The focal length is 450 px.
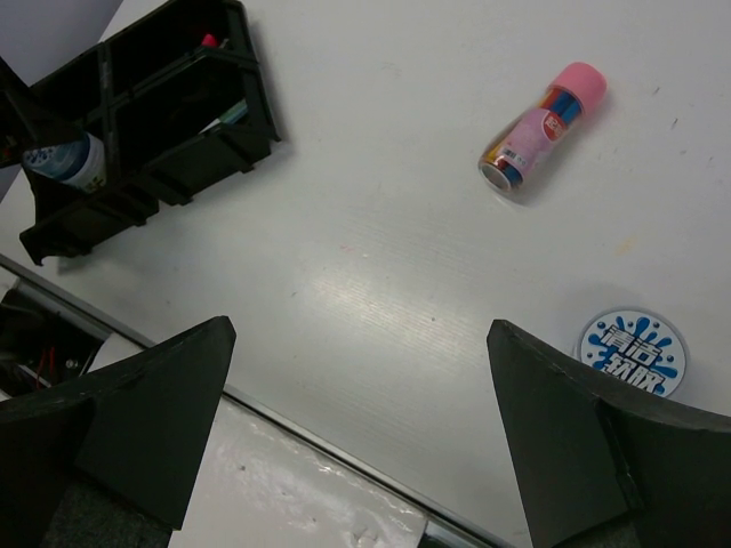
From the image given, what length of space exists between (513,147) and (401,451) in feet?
0.89

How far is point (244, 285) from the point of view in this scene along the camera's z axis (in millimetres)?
478

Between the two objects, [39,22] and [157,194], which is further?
[39,22]

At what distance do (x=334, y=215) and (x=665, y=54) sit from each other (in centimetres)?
34.2

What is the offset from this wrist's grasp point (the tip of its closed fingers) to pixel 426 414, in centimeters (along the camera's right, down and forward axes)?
(4.9, 10.2, 22.7)

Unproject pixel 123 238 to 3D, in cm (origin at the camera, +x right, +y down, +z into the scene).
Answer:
(-31.9, -4.1, 56.4)

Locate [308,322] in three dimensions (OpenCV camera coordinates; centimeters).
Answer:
(-6.5, 5.1, 43.9)

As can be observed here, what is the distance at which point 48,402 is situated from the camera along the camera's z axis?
7.7 cm

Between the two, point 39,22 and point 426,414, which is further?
point 39,22

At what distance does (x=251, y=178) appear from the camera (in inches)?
20.52

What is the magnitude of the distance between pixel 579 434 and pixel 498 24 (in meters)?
0.49

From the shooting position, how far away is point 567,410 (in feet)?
0.29

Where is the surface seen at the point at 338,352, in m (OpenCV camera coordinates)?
(-0.034, 0.076, 0.419)

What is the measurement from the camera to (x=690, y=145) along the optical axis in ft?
1.21

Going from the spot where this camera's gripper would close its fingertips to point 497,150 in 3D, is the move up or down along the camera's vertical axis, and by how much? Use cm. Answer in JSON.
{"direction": "up", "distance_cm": 12.1}

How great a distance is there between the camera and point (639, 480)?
0.06m

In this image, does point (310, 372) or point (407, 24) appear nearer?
point (310, 372)

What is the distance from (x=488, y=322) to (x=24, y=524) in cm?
34.9

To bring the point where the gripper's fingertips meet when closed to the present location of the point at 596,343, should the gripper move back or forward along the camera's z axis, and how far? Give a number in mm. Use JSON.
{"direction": "forward", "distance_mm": 137}

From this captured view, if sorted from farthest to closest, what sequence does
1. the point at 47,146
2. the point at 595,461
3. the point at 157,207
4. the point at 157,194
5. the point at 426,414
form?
the point at 157,207
the point at 157,194
the point at 47,146
the point at 426,414
the point at 595,461

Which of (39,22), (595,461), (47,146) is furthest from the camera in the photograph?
(39,22)

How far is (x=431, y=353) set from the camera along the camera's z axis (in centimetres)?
39.0

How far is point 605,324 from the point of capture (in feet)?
0.94

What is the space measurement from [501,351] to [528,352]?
2.2 centimetres

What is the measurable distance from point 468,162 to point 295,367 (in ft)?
0.85

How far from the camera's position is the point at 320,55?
54.4cm

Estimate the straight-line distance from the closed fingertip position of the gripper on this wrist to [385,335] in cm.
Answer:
26.3
